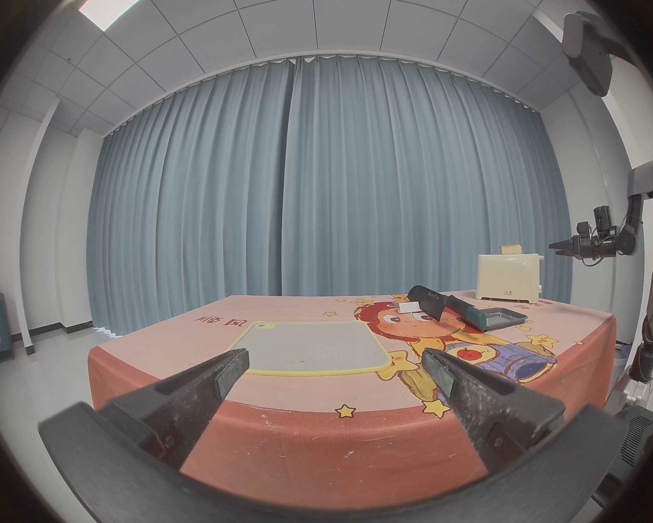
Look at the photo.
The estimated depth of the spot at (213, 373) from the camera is 6.6 cm.
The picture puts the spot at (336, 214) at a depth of 120.7 cm.
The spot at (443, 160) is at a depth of 116.1 cm.
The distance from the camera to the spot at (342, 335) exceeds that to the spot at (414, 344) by 5.4 cm.
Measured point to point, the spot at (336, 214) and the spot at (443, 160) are 95.2 cm apart.
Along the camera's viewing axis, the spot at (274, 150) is 119.1 cm out.
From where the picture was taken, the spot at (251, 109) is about 121.2 cm away.
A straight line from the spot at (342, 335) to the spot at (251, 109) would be 179.8 cm long.
